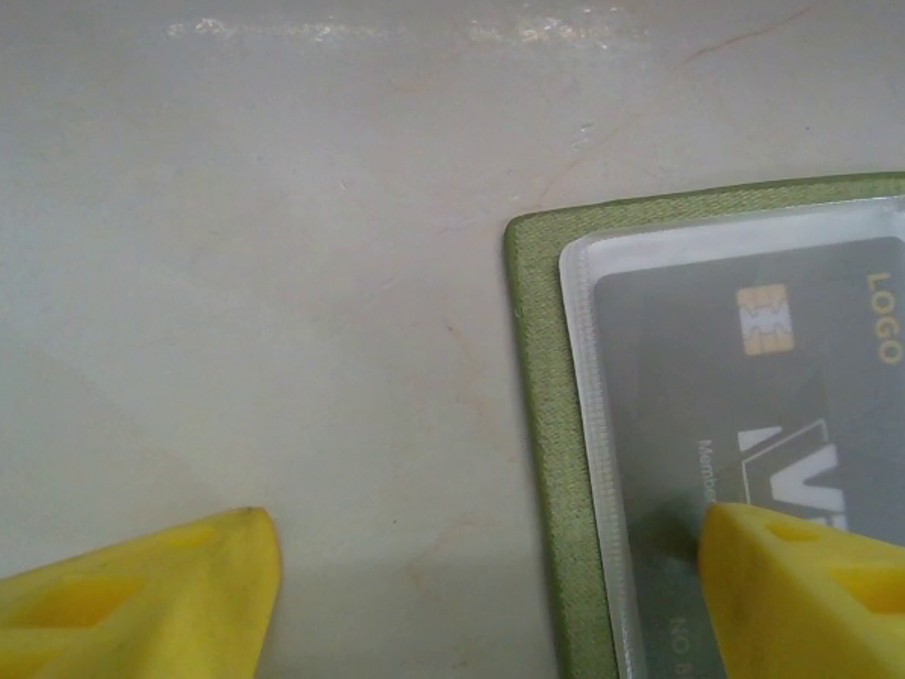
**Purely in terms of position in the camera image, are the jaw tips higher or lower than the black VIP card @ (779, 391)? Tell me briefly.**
In the camera image, the jaw tips appear lower than the black VIP card @ (779, 391).

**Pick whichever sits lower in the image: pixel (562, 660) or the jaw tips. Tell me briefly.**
In the image, pixel (562, 660) appears lower than the jaw tips.

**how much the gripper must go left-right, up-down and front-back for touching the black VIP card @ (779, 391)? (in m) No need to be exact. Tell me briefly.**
Travel 0.05 m right, 0.02 m up and 0.02 m forward.

